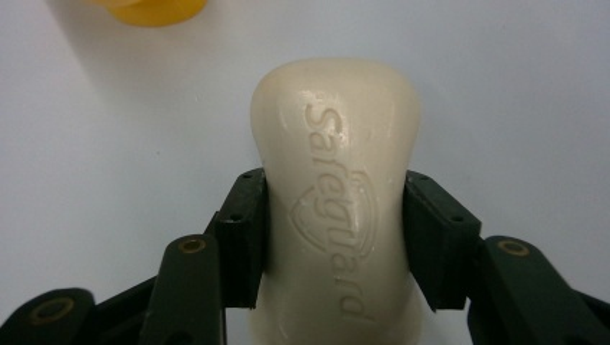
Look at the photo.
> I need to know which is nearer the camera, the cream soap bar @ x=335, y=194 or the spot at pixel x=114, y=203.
cream soap bar @ x=335, y=194
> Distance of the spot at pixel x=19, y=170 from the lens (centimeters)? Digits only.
14.0
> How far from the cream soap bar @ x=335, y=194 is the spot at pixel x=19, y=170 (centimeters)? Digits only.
14.9
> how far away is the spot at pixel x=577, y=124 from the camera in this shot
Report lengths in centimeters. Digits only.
13.4
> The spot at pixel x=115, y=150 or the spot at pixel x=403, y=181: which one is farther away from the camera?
spot at pixel x=115, y=150
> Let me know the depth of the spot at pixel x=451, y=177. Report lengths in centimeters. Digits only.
13.3
